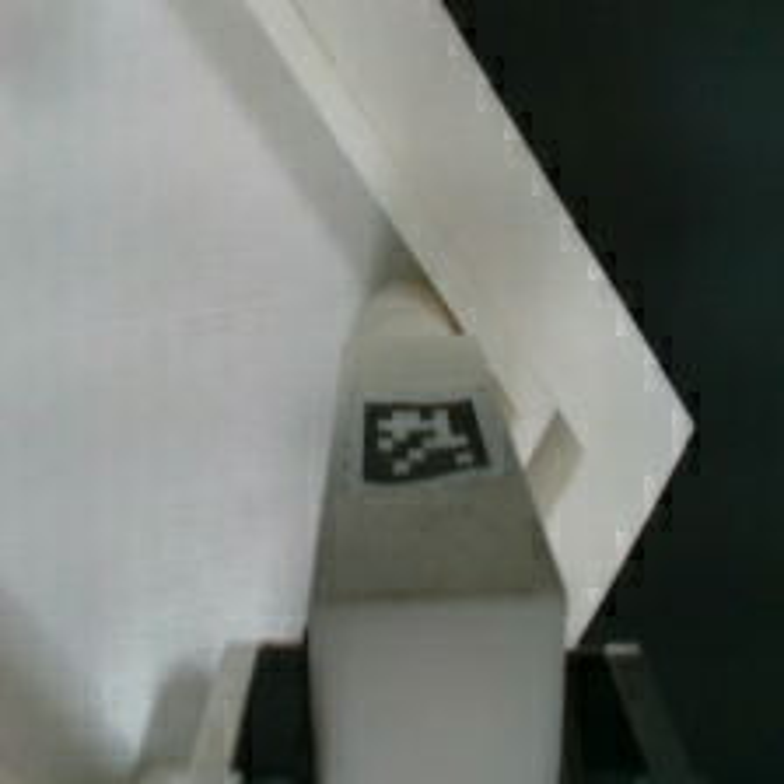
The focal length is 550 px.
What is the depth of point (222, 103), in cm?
14.1
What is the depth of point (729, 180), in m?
0.153
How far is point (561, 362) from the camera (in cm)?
13.0
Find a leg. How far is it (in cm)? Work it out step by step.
Pixel: (439, 561)
Edges: (320, 532), (544, 532)
Size in pixels = 544 - 320 = 224 px
Actual size ~ 2.7 cm
Distance from the camera = focal length * actual size / size in pixels = 550 * 2.7 / 224 = 6.6 cm
